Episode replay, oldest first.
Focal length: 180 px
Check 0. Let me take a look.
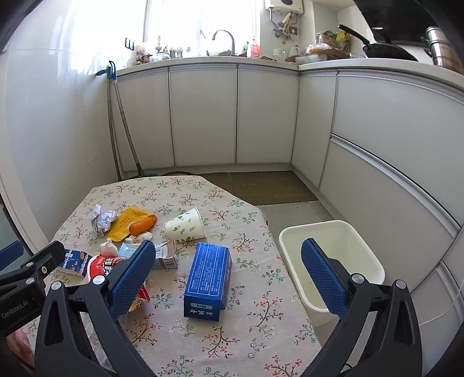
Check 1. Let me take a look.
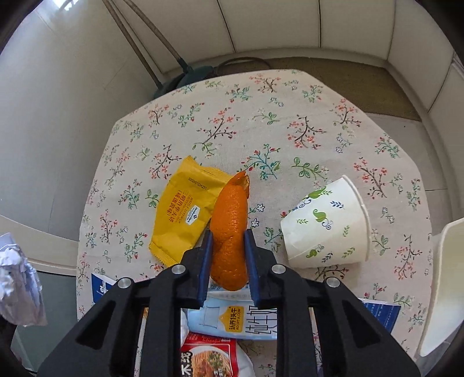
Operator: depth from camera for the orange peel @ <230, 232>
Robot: 5.1 in.
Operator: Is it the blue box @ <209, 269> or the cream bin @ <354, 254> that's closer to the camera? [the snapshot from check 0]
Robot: The blue box.
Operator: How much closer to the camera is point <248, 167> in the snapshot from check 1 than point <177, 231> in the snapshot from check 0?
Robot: 5.7 in.
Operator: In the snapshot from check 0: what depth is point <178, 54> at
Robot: 47.7 in.
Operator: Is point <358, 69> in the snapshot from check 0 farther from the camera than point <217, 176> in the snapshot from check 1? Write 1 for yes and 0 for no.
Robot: 1
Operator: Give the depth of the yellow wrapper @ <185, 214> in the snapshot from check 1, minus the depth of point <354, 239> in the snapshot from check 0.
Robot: -6.2 in.
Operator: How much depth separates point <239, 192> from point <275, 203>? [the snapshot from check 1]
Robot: 1.5 in.
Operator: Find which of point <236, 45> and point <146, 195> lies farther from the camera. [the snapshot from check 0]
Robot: Point <236, 45>.
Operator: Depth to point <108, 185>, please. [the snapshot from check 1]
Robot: 11.0 in.
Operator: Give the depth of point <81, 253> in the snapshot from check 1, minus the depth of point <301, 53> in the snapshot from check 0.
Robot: -33.5 in.
